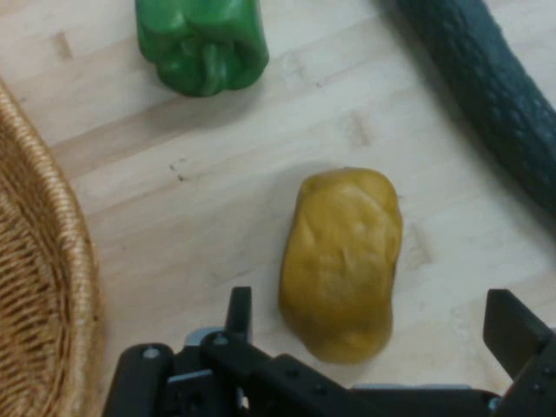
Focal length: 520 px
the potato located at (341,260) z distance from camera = 23 cm
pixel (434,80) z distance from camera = 29 cm
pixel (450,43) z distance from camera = 26 cm
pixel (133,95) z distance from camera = 31 cm
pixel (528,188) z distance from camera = 26 cm
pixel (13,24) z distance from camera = 32 cm
